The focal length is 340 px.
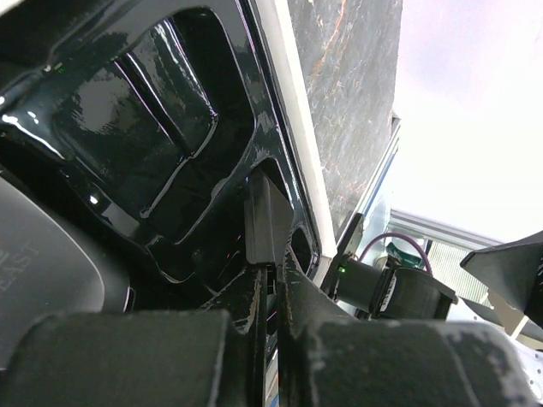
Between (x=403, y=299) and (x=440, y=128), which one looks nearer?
(x=403, y=299)

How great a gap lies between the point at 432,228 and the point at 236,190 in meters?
0.758

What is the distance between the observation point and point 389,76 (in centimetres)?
45.1

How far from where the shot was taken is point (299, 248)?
194 mm

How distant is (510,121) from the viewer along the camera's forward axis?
1.661 feet

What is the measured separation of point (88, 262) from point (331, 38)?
25.4 cm

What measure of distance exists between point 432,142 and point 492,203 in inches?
7.32

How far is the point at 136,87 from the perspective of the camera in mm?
92

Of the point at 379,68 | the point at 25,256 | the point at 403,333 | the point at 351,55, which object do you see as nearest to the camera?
the point at 403,333

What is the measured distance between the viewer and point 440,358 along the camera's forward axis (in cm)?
3.0

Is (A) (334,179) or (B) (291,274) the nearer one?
(B) (291,274)

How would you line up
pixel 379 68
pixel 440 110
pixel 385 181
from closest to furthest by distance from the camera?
pixel 379 68
pixel 440 110
pixel 385 181

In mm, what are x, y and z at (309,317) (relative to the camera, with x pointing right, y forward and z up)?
(8, 69, -23)

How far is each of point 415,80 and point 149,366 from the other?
0.589 m

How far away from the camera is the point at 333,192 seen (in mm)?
392

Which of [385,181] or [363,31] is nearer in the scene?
[363,31]

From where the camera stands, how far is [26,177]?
2.81 inches

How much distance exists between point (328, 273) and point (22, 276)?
0.418m

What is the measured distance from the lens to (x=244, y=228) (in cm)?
13.0

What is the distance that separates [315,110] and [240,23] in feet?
0.656

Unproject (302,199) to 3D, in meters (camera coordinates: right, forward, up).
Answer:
(0.016, 0.168, 0.002)

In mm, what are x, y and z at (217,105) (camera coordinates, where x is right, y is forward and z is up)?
(-18, 112, 33)

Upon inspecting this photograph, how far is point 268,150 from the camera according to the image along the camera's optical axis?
0.129m
